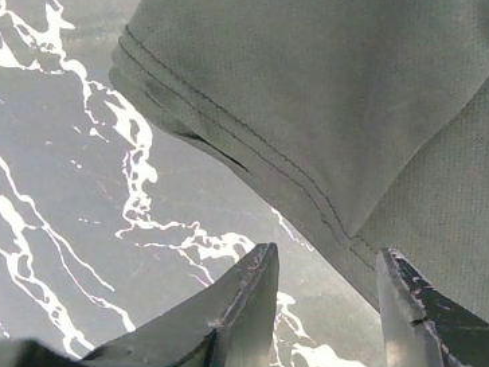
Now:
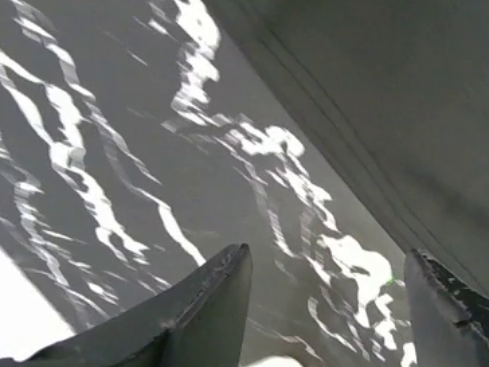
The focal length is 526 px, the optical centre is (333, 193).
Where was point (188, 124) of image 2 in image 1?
[137, 230]
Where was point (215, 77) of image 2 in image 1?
[153, 178]
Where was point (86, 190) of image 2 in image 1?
[47, 300]
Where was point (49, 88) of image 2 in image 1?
out of view
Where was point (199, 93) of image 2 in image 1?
[143, 197]
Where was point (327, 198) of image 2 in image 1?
[291, 302]
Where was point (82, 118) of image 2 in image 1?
[27, 226]
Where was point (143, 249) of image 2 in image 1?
hidden
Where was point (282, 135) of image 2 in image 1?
[236, 238]
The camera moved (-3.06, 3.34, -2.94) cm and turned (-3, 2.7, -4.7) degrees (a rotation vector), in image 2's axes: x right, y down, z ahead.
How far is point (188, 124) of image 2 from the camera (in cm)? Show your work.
In image 1: (137, 230)
Lens distortion: small
With the camera's turn undone = (137, 230) rotated by (3, -2.7, 4.7) degrees = (107, 185)
Shift in x = 107 - 188 = -81 px
Pixels from centre = 107 - 333 = -226 px
Depth = (focal length * move right - pixels from centre * move ahead) / shift = (526 * (-3.06) - (-226) * (-2.94)) / (-81) = (-1609.56 - 664.44) / (-81) = -2274 / (-81) = 28.1 cm
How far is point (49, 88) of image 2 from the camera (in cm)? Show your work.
In image 1: out of view, so can't triangulate
Depth: about 30.1 cm
